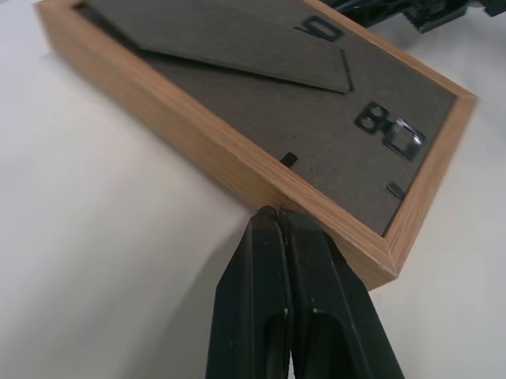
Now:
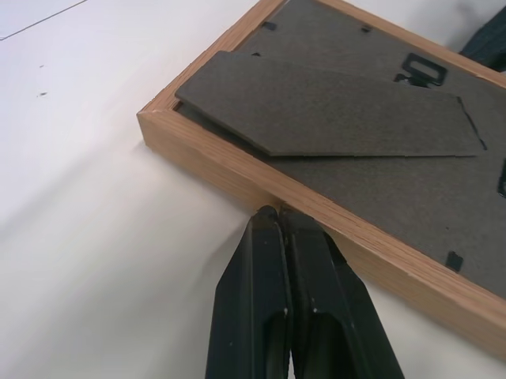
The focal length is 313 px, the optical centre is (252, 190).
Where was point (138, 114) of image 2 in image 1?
moved
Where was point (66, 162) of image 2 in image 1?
out of view
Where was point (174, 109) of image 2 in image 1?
moved
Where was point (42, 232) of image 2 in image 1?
out of view
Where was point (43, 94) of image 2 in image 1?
out of view
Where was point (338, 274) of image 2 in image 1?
on the gripper
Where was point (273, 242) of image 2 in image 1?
on the gripper
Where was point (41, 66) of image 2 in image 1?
out of view
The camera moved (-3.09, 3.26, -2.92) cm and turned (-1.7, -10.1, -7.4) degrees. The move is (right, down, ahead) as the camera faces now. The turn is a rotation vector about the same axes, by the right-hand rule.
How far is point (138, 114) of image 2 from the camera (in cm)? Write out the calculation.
Match in image 1: it moved, so can't triangulate
Estimated depth ~ 11.4 cm
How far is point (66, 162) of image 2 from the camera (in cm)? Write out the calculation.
Match in image 1: out of view, so can't triangulate
Estimated depth ~ 12.1 cm
